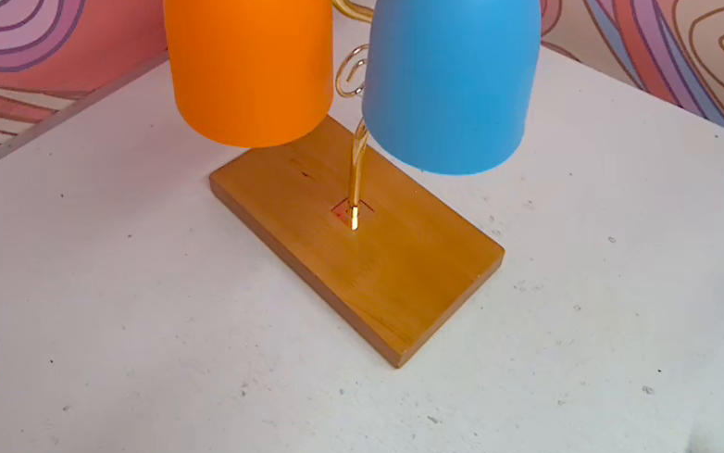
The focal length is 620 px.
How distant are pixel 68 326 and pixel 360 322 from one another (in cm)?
20.1

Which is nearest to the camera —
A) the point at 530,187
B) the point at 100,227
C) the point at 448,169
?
the point at 448,169

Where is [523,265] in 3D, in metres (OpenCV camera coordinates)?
(0.129, 0.027, 0.490)

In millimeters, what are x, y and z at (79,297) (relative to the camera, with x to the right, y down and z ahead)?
(-199, 45, 459)

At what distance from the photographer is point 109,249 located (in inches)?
19.11

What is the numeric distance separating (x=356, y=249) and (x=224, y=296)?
0.101 metres

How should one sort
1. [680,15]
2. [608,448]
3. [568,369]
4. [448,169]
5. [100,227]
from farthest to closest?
[680,15]
[100,227]
[568,369]
[608,448]
[448,169]

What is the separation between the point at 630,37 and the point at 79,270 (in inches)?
23.55

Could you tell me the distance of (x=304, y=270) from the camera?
0.461m

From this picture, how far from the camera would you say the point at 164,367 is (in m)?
0.428

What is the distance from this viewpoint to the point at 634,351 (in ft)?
1.460

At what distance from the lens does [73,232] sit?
1.621 feet

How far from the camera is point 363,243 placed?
0.470 metres

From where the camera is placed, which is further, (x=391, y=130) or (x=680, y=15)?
(x=680, y=15)

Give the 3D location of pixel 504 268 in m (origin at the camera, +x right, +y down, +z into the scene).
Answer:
(0.113, 0.029, 0.487)

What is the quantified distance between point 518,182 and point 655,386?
19.2 centimetres

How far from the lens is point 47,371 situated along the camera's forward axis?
1.392 ft

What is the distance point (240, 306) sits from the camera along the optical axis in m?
0.458

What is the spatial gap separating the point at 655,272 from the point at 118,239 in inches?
16.61

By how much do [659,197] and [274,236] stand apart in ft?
1.106

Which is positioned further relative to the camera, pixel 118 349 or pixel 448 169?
pixel 118 349

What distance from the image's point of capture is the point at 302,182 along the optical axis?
1.663 ft

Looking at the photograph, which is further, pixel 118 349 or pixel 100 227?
pixel 100 227
